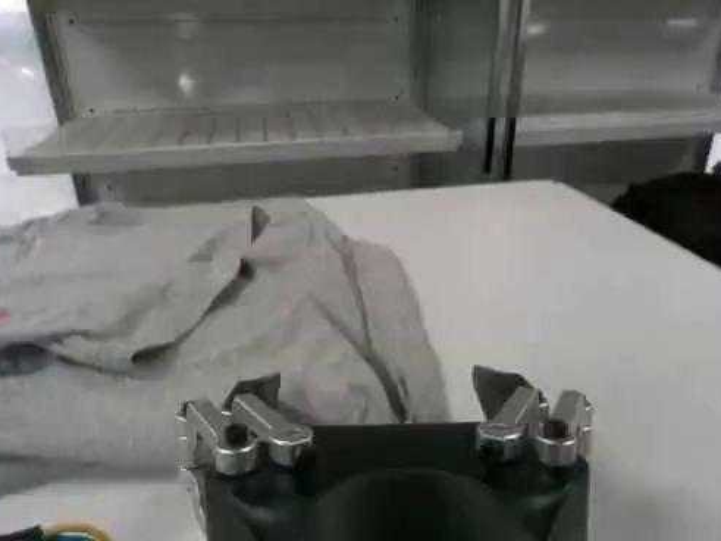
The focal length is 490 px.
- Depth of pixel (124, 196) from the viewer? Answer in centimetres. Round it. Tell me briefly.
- Pixel (124, 196) has a depth from the camera of 133 centimetres.
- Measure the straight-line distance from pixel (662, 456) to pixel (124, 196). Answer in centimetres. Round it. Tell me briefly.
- The real-world distance between pixel (662, 456) and pixel (124, 196) is approximately 139 centimetres.
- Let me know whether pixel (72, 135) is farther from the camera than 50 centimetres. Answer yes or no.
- yes
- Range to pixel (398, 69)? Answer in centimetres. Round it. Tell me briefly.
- Pixel (398, 69) has a depth from the camera of 132 centimetres.
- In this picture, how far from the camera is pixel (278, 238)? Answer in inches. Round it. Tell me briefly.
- Pixel (278, 238) sits 15 inches from the camera.
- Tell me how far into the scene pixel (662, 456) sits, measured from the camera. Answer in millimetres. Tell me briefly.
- In camera coordinates, pixel (662, 456) has a depth of 204 millimetres.
